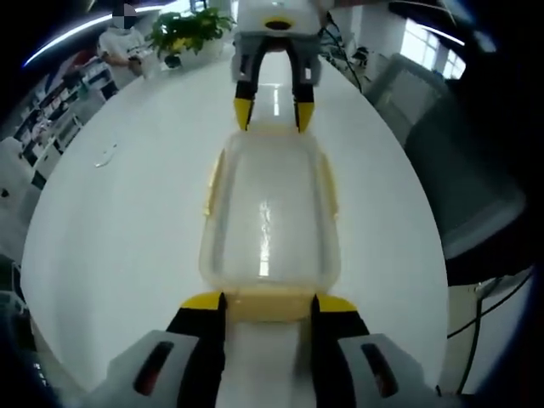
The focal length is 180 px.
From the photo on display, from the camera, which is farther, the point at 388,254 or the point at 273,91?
the point at 273,91

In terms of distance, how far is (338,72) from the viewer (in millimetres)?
447

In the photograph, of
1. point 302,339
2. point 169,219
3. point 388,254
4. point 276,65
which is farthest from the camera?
point 276,65

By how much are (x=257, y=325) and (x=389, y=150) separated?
309 millimetres

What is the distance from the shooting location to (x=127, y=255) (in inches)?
6.29

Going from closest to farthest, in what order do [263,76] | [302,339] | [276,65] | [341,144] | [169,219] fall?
[302,339] < [169,219] < [341,144] < [263,76] < [276,65]

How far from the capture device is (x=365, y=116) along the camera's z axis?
29.0 centimetres

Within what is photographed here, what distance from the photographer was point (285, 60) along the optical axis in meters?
0.494

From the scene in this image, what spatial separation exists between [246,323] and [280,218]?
0.317 ft

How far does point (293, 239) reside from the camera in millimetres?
137

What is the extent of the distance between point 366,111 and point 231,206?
35.2 cm

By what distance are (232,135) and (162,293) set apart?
0.742ft

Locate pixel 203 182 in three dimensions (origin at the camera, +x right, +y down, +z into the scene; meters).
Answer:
(-0.080, -0.034, 0.207)

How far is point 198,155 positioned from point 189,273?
0.525ft

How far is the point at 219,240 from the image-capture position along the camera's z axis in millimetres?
138

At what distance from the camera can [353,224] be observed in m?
0.176

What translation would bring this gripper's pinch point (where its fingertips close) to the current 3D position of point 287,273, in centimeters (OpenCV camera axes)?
(1.6, -0.4, 0.1)

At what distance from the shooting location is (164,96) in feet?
1.227

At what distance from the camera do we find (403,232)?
0.556 feet

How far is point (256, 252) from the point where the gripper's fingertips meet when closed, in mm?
21

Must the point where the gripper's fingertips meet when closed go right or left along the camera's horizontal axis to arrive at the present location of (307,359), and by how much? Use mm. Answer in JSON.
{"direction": "right", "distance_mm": 35}

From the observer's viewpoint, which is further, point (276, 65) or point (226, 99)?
point (276, 65)

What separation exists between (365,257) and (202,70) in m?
0.720

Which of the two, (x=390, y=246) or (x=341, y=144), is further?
(x=341, y=144)

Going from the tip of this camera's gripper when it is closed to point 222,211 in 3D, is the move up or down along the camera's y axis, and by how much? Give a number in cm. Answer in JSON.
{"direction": "up", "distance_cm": 4.9}

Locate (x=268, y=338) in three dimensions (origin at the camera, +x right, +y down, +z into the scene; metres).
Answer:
(-0.001, 0.110, 0.126)

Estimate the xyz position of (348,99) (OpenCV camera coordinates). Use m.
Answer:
(0.181, -0.252, 0.325)
